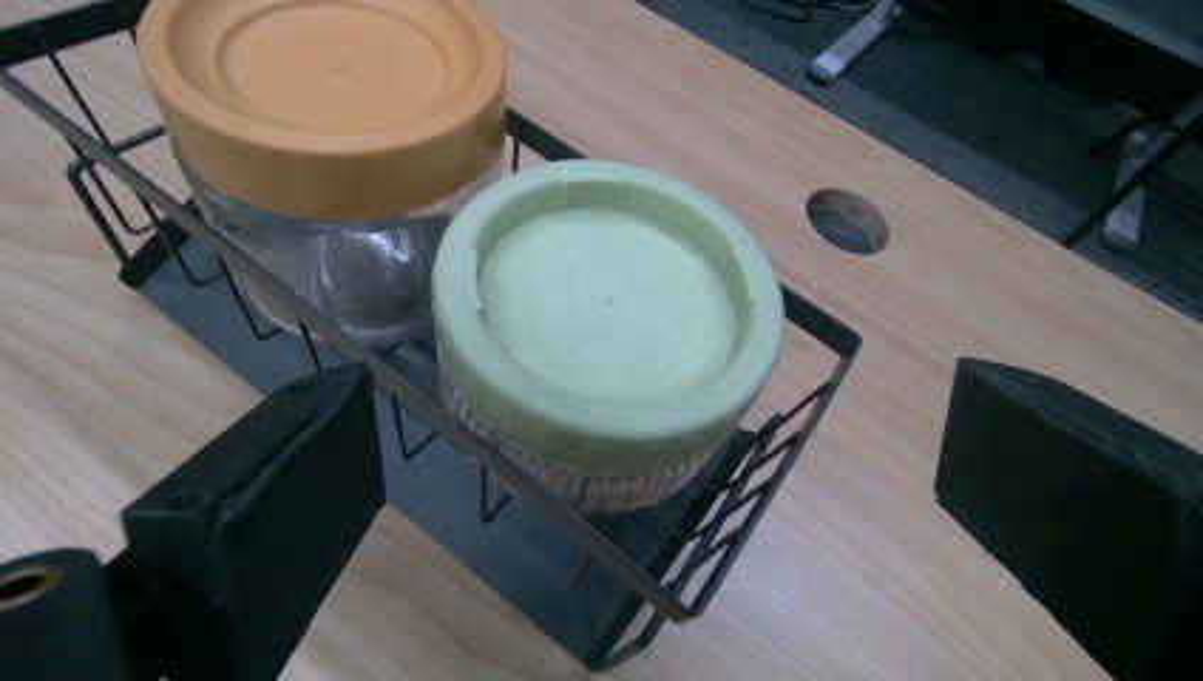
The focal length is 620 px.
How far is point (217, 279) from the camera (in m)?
0.243
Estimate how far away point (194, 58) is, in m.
0.134
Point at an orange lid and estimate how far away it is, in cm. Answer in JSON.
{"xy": [322, 92], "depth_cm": 14.1}
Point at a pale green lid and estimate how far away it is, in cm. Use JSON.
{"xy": [608, 305], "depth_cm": 14.4}
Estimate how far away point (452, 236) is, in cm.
13.6
